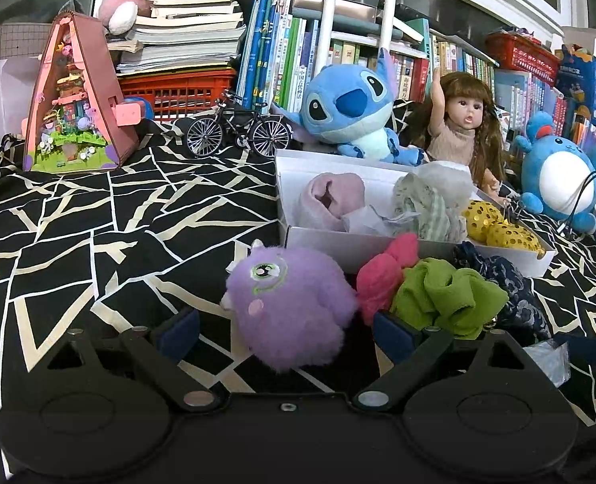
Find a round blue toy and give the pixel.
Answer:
(561, 180)

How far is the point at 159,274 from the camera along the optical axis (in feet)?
0.595

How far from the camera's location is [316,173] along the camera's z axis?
1.298 feet

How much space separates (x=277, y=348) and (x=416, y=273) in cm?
7.8

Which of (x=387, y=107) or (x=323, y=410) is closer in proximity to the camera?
(x=323, y=410)

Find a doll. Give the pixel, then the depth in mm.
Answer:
(461, 125), 430 mm

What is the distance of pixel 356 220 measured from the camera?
0.695 feet

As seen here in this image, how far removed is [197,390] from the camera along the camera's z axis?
2.41 inches

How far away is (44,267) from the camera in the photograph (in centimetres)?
16.2

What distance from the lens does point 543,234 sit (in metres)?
0.359

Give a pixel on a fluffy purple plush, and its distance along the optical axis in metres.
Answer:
(290, 304), 0.135 metres

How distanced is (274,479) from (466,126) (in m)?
0.543

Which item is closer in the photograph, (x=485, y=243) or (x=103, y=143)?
(x=485, y=243)

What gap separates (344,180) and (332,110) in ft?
0.684

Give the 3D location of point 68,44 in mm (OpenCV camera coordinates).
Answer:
(-309, -271, 243)

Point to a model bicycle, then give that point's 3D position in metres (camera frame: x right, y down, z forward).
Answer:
(238,129), at (-0.097, -0.184, 0.455)

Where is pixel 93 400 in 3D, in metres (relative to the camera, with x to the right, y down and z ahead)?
(-0.046, 0.036, 0.048)

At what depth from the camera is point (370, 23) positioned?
43.2cm

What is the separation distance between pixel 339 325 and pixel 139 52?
51.2cm

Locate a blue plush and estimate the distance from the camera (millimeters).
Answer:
[349,109], 386 millimeters

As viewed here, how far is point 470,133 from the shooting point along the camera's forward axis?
439 mm

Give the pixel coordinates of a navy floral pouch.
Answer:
(505, 284)

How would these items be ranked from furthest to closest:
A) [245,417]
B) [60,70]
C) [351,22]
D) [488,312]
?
[351,22]
[60,70]
[488,312]
[245,417]
